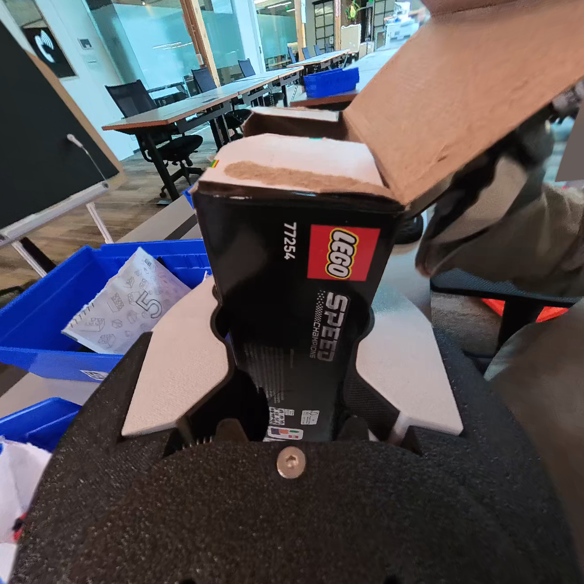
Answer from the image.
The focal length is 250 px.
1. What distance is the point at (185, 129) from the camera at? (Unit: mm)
around 2170mm
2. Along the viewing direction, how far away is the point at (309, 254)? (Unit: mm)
around 78mm
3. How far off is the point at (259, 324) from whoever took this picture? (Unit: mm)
around 101mm
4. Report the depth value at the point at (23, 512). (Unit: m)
around 0.177m
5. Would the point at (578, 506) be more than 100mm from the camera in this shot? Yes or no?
yes
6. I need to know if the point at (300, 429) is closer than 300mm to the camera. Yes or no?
yes
